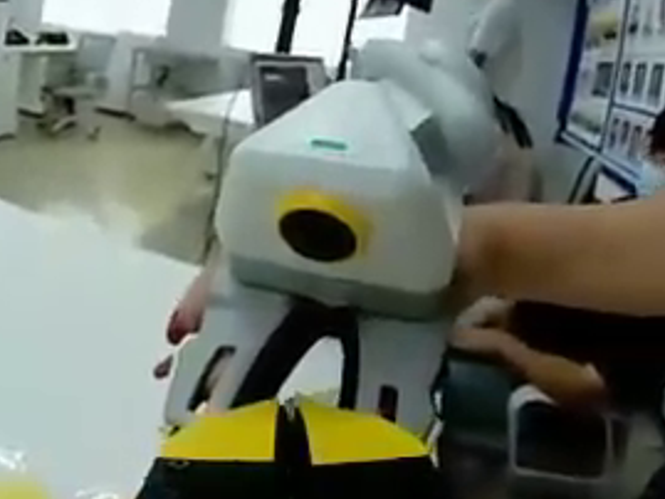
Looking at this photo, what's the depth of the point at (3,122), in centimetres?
355.7 centimetres
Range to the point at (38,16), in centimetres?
473.0 centimetres
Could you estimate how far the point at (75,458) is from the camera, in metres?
0.420 metres
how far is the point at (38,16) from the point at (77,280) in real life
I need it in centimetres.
558.6 centimetres
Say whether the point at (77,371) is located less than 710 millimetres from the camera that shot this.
Yes
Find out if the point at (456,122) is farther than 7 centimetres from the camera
Yes
